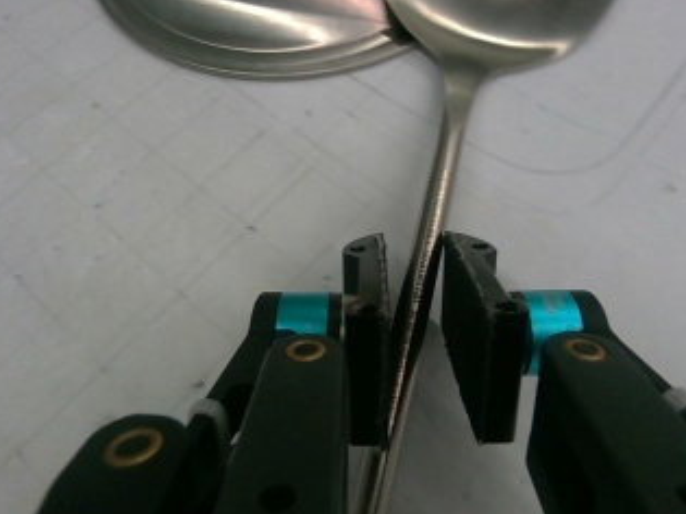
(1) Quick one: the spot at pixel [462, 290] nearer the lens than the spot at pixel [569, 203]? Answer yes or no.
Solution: yes
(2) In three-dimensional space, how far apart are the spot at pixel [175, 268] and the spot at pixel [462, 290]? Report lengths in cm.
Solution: My estimate is 7.4 centimetres.
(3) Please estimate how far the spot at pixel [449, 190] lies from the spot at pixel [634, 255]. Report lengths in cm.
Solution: 4.9 centimetres
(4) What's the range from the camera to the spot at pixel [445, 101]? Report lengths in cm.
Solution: Estimated at 13.7 centimetres.
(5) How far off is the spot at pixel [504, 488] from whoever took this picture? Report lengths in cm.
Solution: Around 9.6 centimetres.
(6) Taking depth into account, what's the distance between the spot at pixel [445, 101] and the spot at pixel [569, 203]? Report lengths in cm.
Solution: I get 4.6 centimetres.
